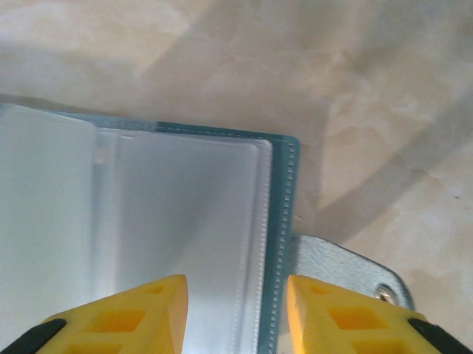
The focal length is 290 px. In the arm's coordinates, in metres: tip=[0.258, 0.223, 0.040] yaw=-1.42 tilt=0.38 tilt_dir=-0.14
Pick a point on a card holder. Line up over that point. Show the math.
Card holder: at (192, 221)
Going straight down, the gripper lands at: (228, 253)
Error right in the image ~ -0.015 m
Error up in the image ~ 0.015 m
Image right, in the arm's axes = (cos(yaw), sin(yaw)) = (cos(-1.42), sin(-1.42)) = (0.150, -0.989)
Image up, in the arm's axes = (-sin(yaw), cos(yaw)) = (0.989, 0.150)
Move = error right * image right + error up * image up = -0.015 * (0.150, -0.989) + 0.015 * (0.989, 0.150) = (0.013, 0.017) m
New position = tip + move = (0.258, 0.223) + (0.013, 0.017) = (0.271, 0.240) m
Distance to move = sqrt(0.013**2 + 0.017**2) = 0.021 m
Lined up already (within 0.02 m)? 0.021 >= 0.02, so no
